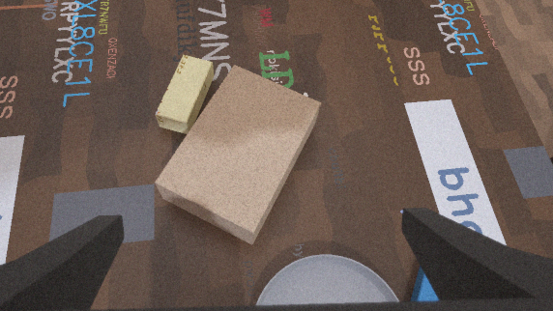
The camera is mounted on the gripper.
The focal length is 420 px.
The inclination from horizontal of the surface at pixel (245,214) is 0°.
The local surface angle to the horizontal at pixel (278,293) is 0°.
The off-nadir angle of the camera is 25°.
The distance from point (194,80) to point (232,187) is 10.7 cm.
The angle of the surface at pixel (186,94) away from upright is 90°.
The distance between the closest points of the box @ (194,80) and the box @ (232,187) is 1.1 cm.
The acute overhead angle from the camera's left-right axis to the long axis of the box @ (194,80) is 75°.
